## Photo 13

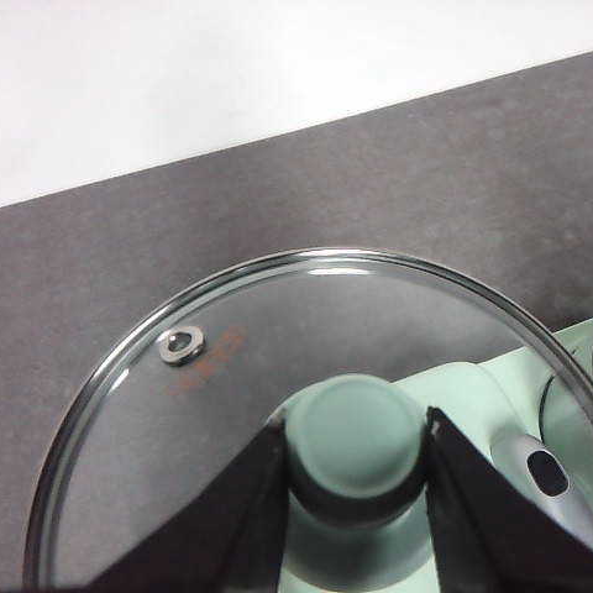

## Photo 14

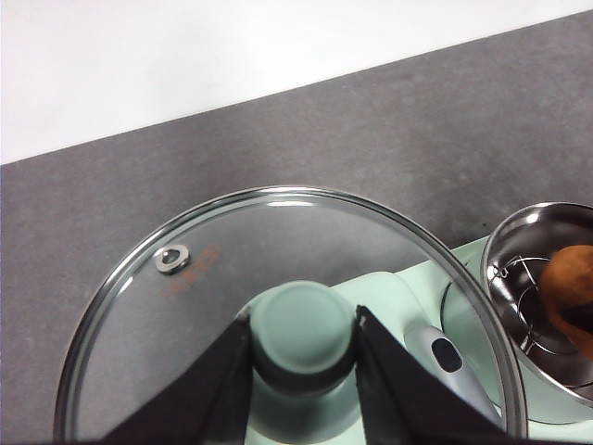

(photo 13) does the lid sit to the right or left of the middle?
Left

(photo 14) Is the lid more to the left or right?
Left

